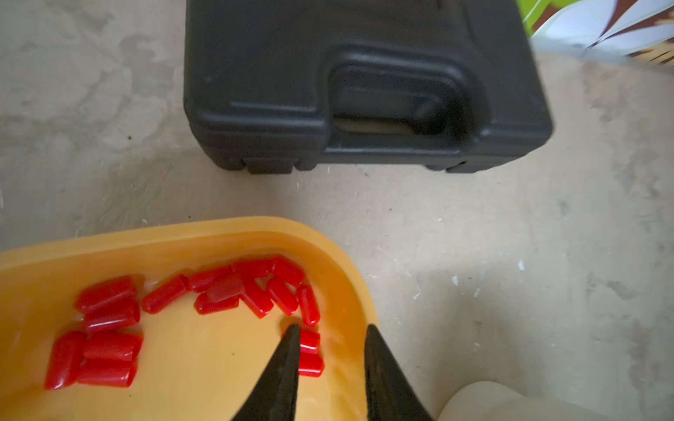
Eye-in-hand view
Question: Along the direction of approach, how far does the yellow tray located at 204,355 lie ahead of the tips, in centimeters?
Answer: Roughly 2.2 centimeters.

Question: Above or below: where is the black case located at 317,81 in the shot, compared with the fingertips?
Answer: The black case located at 317,81 appears above the fingertips in the shot.

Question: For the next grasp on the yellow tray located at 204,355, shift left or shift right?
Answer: I'm going with left.

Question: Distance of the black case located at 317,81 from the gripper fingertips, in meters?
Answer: The fingertips are 0.113 meters from the black case located at 317,81.

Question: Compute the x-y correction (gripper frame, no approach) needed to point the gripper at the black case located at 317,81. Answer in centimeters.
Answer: To line the gripper up with the black case located at 317,81 in its own frame, it should move 0.9 centimeters left and 8.7 centimeters up.

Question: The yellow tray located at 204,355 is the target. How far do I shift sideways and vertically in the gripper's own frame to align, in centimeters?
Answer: To center the yellow tray located at 204,355 on the tool axis, the gripper moves 7.5 centimeters left and 4.5 centimeters down.

